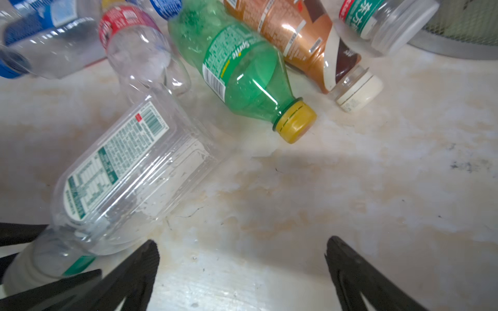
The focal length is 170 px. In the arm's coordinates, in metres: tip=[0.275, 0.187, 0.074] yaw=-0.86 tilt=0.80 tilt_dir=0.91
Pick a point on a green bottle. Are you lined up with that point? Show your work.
Green bottle: at (237, 67)
Spot straight below the gripper: (254, 232)
Gap right in the picture ≈ 0.000 m
Gap up in the picture ≈ 0.110 m
Picture right, in the arm's axes = (cos(yaw), sin(yaw)) = (cos(-0.86), sin(-0.86)) = (0.652, -0.758)
Picture up, in the arm's axes = (-sin(yaw), cos(yaw)) = (0.758, 0.652)
Move = gap right × picture right + gap up × picture up = 0.000 × (0.652, -0.758) + 0.110 × (0.758, 0.652) = (0.083, 0.072) m
New position = tip + move = (0.275, 0.187) + (0.083, 0.072) = (0.358, 0.259) m
Length of the move = √(0.083² + 0.072²) = 0.110 m
Lined up (within 0.02 m)? 0.110 ≥ 0.02, so no
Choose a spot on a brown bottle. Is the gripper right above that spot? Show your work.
Brown bottle: at (296, 34)
Spot straight below the gripper: (254, 232)
Gap right in the picture ≈ 0.045 m
Gap up in the picture ≈ 0.143 m
Picture right, in the arm's axes = (cos(yaw), sin(yaw)) = (cos(-0.86), sin(-0.86)) = (0.652, -0.758)
Picture up, in the arm's axes = (-sin(yaw), cos(yaw)) = (0.758, 0.652)
Move = gap right × picture right + gap up × picture up = 0.045 × (0.652, -0.758) + 0.143 × (0.758, 0.652) = (0.138, 0.059) m
New position = tip + move = (0.275, 0.187) + (0.138, 0.059) = (0.413, 0.246) m
Length of the move = √(0.138² + 0.059²) = 0.150 m
Lined up (within 0.02 m)? 0.150 ≥ 0.02, so no
